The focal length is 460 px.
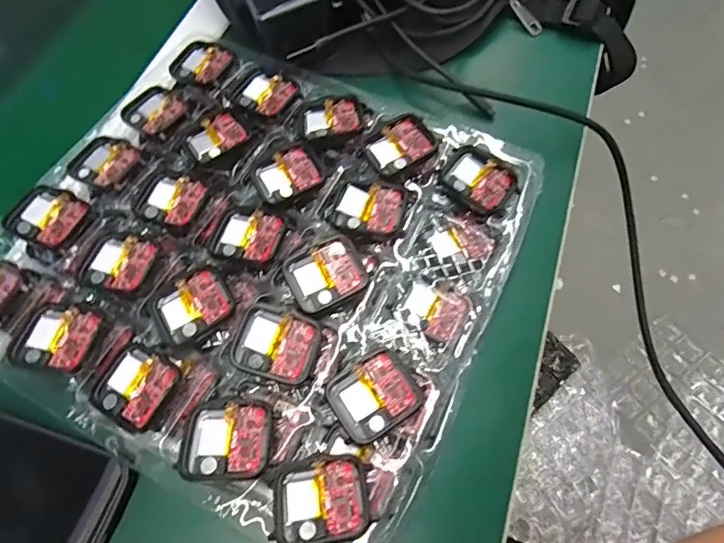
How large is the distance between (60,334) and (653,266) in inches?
45.34

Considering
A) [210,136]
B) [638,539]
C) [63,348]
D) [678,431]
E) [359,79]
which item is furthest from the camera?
[678,431]

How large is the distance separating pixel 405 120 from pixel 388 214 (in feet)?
0.233

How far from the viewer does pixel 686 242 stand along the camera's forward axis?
43.14 inches

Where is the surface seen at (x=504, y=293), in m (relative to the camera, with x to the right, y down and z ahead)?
(0.084, 0.013, 0.273)

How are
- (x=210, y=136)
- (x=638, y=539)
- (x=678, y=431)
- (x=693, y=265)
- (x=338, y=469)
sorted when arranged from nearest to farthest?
(x=338, y=469) → (x=210, y=136) → (x=638, y=539) → (x=678, y=431) → (x=693, y=265)

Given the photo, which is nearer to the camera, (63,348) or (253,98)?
(63,348)

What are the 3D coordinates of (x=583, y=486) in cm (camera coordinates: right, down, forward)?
(40.4, 39.2, 84.0)

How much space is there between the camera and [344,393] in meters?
0.235

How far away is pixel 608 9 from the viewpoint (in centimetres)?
38.8

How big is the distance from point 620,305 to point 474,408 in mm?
949

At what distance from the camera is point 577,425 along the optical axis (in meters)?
0.877

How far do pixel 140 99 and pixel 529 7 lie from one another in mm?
315

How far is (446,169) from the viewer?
28.7 cm

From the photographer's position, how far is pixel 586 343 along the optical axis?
966 mm

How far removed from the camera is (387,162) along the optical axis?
288mm

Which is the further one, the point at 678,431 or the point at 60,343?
the point at 678,431

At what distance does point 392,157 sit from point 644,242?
39.07 inches

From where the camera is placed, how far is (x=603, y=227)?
1.111 m

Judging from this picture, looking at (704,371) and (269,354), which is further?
(704,371)

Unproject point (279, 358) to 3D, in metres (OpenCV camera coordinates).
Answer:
(-0.043, 0.046, 0.244)

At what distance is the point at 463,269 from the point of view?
0.271m

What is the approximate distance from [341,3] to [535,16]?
16.1 cm
